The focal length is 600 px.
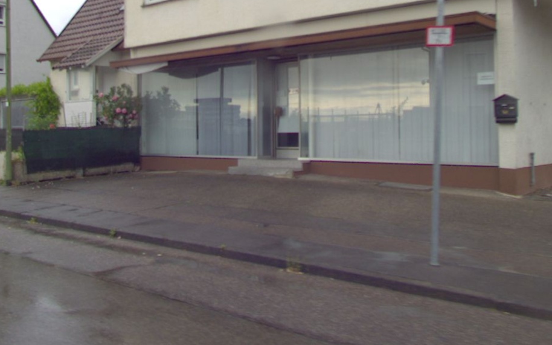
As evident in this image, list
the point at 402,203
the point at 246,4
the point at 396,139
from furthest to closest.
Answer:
the point at 246,4, the point at 396,139, the point at 402,203

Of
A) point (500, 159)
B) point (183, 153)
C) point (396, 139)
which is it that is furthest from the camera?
point (183, 153)

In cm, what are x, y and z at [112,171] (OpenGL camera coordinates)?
(-436, 0, -1577)

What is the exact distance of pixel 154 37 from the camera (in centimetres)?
1558

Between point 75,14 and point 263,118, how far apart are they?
13.4 metres

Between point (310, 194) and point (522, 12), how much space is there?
488 centimetres

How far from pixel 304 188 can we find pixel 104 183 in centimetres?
479

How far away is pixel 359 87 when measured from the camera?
12.7m

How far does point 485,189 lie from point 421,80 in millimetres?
2342

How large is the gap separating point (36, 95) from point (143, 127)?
826 cm

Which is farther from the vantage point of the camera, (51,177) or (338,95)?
(51,177)

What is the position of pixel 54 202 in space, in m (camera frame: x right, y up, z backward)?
(-4.10, -0.54, -10.95)

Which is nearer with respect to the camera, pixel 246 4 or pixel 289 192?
pixel 289 192

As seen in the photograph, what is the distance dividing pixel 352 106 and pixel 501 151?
323 centimetres

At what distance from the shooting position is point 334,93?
13.1 m

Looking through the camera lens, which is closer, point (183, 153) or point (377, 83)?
point (377, 83)

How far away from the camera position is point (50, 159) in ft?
46.6

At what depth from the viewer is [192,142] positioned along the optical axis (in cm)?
1574

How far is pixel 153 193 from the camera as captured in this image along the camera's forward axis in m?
11.8

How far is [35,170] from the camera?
45.9 feet

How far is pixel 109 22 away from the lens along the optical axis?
21.7 metres

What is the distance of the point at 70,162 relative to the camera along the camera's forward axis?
14.7 meters

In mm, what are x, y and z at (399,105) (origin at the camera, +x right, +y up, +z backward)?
(2447, 1313, -12216)
